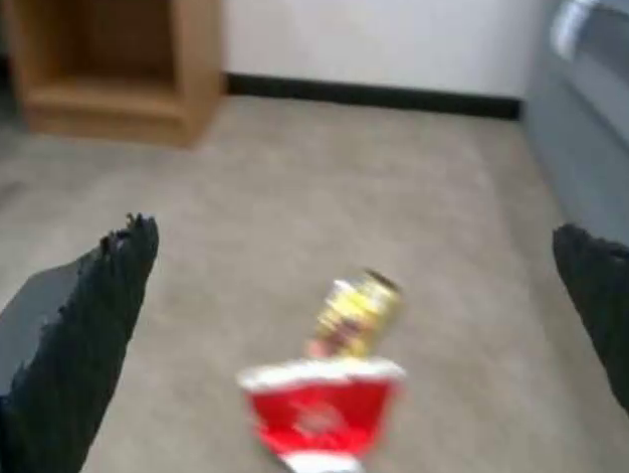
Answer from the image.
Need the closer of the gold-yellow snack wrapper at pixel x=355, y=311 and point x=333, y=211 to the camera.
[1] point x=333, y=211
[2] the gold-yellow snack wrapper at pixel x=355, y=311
2
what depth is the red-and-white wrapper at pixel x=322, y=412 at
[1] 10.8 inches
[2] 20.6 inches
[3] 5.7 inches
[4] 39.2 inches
2
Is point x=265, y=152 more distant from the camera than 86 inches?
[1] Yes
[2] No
2
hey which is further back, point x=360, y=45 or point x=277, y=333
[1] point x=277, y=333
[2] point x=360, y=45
2
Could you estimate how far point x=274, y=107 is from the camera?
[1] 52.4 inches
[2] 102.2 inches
1
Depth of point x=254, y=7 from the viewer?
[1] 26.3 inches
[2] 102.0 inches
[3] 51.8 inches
3
